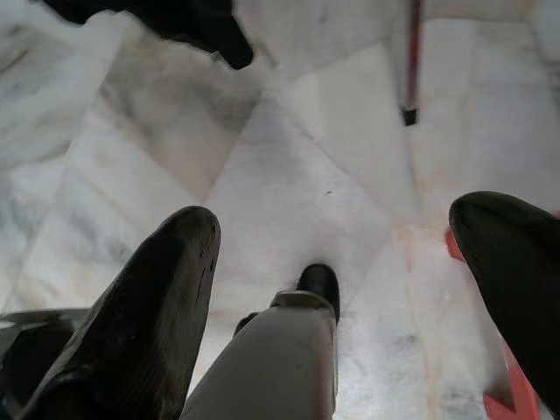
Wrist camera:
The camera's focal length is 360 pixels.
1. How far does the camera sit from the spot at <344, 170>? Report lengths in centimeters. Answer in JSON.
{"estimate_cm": 62.2}
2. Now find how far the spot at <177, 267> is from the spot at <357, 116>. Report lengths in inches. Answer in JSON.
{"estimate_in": 23.5}
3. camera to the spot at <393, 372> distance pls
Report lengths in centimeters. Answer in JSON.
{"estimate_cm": 60.0}
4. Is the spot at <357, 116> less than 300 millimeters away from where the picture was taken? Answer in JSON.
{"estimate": false}
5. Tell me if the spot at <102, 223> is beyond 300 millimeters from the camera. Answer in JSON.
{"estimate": true}
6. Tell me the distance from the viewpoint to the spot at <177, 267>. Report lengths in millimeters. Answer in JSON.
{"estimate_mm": 70}
